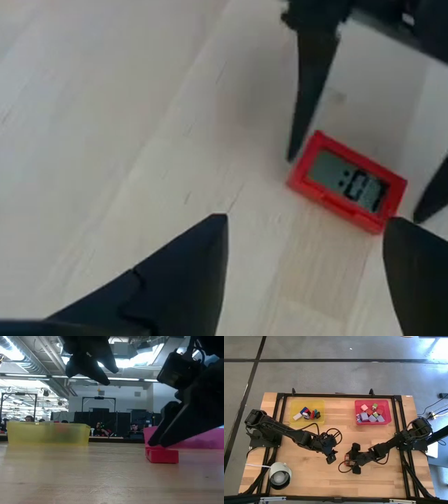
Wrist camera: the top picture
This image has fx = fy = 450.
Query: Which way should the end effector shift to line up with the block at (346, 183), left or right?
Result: Right
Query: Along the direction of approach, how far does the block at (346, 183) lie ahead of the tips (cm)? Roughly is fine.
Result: Roughly 14 cm
